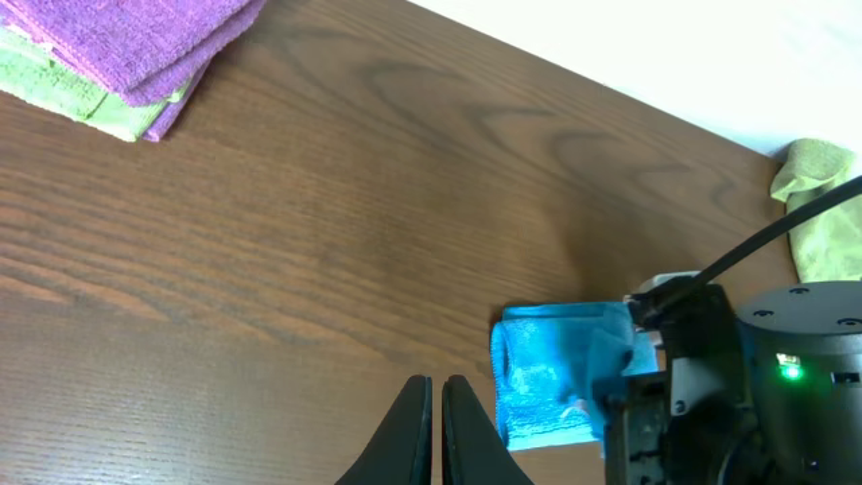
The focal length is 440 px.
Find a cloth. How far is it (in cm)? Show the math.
Position in the image: (567, 345)
Edge pixels: (569, 303), (581, 443)
Size in pixels = √((581 - 569)² + (443 - 303)²) = 141 px
Actual size ≈ 12.1 cm
Depth = focal length · actual size / size in pixels = 440 · 12.1 / 141 = 37.8 cm
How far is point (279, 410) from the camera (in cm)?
32.0
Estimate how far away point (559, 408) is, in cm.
36.6
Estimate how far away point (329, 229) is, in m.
0.36
